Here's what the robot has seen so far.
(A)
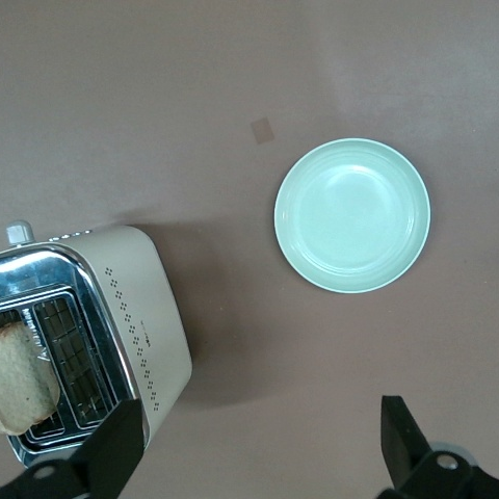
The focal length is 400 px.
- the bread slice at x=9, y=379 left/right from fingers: Left: 260 mm
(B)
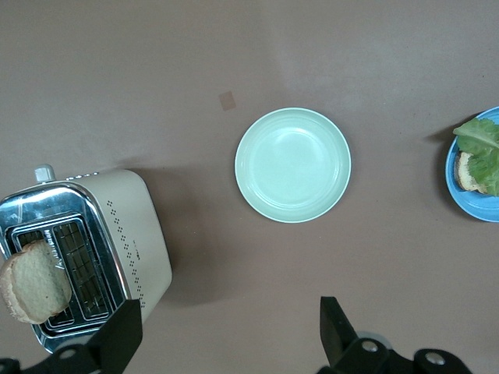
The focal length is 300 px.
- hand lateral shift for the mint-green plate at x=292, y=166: Right: 82 mm
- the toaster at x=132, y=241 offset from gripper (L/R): Left: 168 mm
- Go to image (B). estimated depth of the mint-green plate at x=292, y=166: 537 mm
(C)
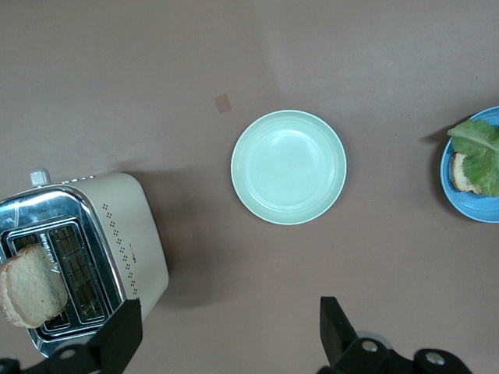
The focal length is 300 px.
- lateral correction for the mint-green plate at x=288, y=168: Right: 75 mm
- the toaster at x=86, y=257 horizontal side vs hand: Left
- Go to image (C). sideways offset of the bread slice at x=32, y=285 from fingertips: Left: 277 mm
